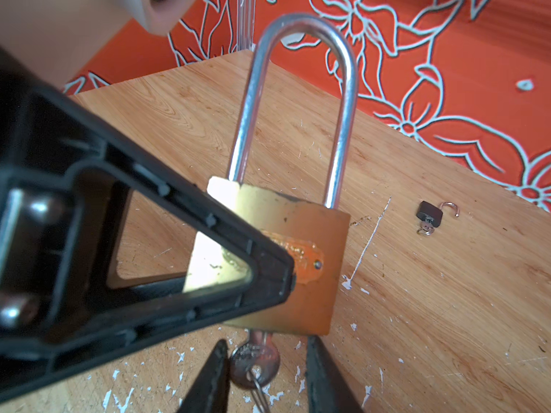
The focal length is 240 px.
Which side of the long polished steel shackle @ 341,131 is the inner side, facing the key @ 255,362, in the image, right or left? -> left
Seen from the camera, which direction should I sweep my arm to get from the key @ 255,362 over to the long polished steel shackle @ 341,131: right or left? -> right
